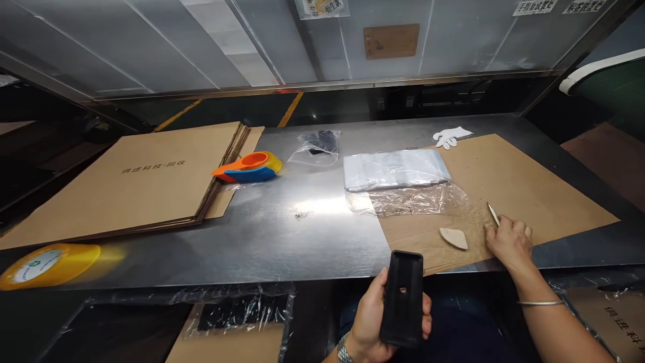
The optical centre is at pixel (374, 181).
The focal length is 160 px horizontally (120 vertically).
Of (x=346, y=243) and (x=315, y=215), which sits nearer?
(x=346, y=243)

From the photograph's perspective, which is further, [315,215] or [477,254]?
[315,215]

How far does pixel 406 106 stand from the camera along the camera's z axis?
0.863m

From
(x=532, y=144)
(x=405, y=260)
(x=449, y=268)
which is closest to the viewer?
(x=405, y=260)

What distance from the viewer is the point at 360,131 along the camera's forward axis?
2.109 ft

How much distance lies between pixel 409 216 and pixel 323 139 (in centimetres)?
42.1

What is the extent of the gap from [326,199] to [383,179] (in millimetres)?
179

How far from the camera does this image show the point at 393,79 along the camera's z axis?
51.1cm

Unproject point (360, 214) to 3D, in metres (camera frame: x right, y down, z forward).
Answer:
(-0.037, 0.114, 0.420)

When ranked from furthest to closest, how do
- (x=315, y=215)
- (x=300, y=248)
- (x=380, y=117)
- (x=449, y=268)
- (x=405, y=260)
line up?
(x=380, y=117) > (x=315, y=215) > (x=300, y=248) > (x=449, y=268) > (x=405, y=260)

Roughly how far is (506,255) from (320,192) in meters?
0.464

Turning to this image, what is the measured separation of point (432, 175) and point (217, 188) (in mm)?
644

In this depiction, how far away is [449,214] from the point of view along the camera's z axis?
41.0cm

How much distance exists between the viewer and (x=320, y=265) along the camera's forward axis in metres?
0.353

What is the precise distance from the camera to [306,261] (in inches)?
14.15

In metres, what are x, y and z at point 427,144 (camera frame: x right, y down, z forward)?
(0.188, -0.174, 0.571)

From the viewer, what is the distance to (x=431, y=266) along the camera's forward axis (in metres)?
0.344

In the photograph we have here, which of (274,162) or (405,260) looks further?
(274,162)

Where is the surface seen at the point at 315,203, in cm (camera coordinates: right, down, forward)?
(-16.8, 8.4, 45.0)

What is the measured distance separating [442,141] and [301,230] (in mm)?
579

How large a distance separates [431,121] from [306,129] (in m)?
0.516

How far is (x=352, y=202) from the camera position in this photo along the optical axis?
441 mm

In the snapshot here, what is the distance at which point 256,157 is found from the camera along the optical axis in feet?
1.684
